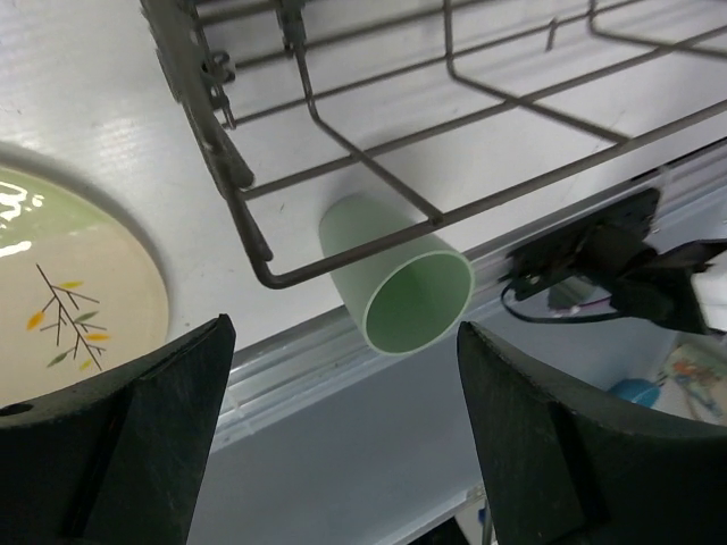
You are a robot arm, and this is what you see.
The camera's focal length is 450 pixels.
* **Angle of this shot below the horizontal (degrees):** 47
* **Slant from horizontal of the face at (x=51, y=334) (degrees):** 0
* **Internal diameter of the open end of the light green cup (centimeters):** 7.2
